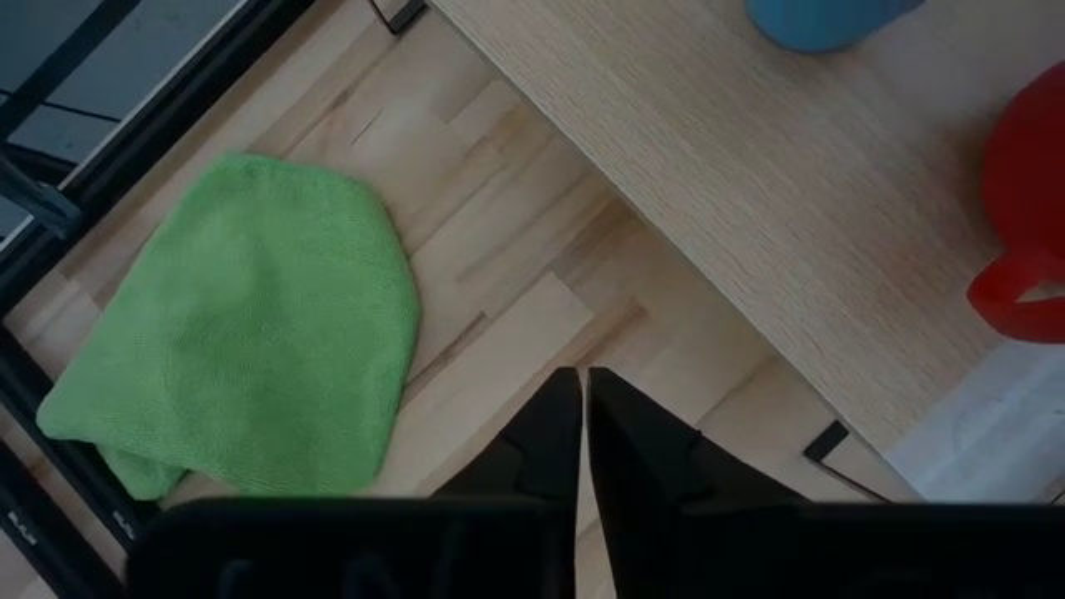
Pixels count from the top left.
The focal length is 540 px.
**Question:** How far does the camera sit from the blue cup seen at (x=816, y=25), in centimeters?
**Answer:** Estimated at 17.6 centimeters.

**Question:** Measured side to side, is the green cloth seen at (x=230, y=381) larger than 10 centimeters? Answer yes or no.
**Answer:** yes

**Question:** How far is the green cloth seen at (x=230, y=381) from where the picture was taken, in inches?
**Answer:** About 12.6 inches.

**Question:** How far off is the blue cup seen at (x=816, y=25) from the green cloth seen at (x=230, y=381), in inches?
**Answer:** Around 13.4 inches, point to point.

